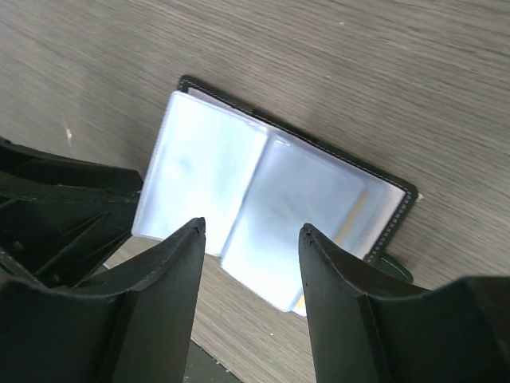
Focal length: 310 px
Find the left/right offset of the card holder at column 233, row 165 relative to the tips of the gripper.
Left by 0.011 meters
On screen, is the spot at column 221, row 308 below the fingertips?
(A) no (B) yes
(B) yes
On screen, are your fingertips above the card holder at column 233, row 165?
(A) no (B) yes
(A) no
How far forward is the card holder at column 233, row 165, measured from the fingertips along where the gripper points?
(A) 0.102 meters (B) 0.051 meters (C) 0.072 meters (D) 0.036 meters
(B) 0.051 meters
